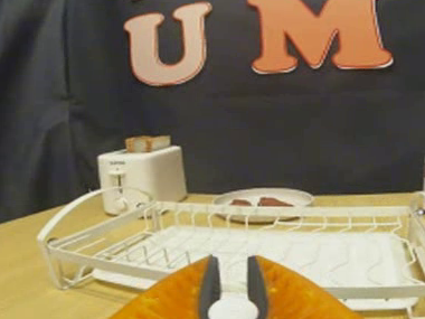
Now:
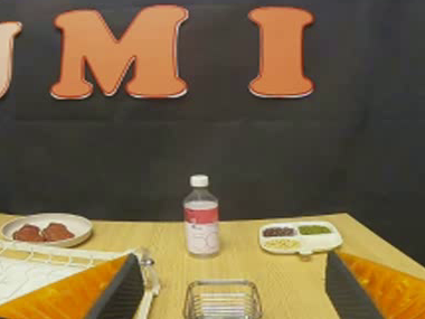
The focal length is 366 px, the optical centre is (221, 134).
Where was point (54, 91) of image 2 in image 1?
[256, 66]
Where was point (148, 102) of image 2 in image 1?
[354, 73]
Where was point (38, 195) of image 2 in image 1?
[234, 175]
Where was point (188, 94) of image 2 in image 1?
[394, 64]
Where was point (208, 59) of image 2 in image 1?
[406, 31]
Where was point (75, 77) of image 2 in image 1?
[277, 52]
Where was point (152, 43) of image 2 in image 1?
[352, 16]
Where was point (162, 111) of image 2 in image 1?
[368, 82]
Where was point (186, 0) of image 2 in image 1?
out of view
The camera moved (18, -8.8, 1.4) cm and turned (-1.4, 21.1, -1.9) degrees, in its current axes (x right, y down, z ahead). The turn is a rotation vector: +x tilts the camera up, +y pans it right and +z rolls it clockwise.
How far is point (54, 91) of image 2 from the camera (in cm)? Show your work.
Same point in image 1: (256, 66)
Lens distortion: too large to triangulate
Depth by eye ~ 83.8 cm
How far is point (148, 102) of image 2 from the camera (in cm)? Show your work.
Same point in image 1: (354, 73)
Lens distortion: too large to triangulate
Depth by eye ~ 84.5 cm
